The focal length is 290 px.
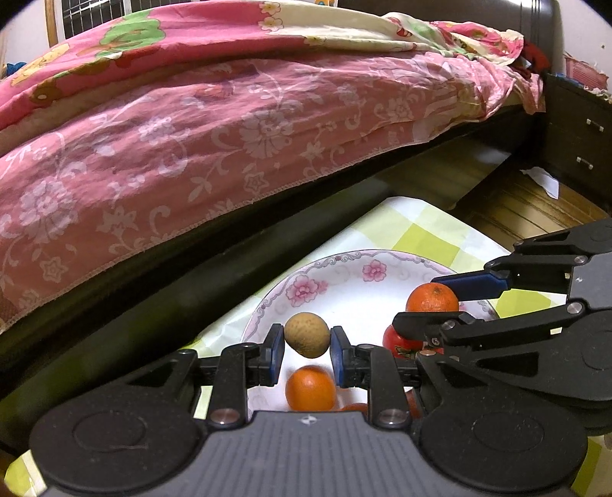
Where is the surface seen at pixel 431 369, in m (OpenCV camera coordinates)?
(0.041, 0.035, 0.083)

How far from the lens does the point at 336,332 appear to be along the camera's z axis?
13.6 centimetres

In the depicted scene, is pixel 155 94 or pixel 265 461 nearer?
pixel 265 461

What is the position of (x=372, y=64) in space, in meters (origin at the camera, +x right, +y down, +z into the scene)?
(0.066, -0.207, 0.236)

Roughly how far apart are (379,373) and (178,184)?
0.517 feet

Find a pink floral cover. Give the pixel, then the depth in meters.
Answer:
(191, 145), 0.161 meters

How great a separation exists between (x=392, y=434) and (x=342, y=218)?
234 millimetres

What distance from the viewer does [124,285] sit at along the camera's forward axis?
6.72 inches

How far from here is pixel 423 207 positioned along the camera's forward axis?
0.965 ft

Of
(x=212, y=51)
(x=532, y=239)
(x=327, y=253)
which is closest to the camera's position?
(x=532, y=239)

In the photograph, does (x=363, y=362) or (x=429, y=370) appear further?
(x=363, y=362)

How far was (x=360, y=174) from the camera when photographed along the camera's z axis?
0.264 m

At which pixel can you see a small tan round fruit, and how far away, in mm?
(307, 335), 140 mm

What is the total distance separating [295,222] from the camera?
23.3 centimetres

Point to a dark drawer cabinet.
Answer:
(578, 142)

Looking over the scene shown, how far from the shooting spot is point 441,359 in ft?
0.289

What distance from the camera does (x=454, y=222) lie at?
278 millimetres

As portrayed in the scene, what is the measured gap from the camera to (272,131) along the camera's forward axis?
0.622 ft

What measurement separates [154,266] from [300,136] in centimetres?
14.8

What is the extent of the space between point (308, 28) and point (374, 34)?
9.0 centimetres
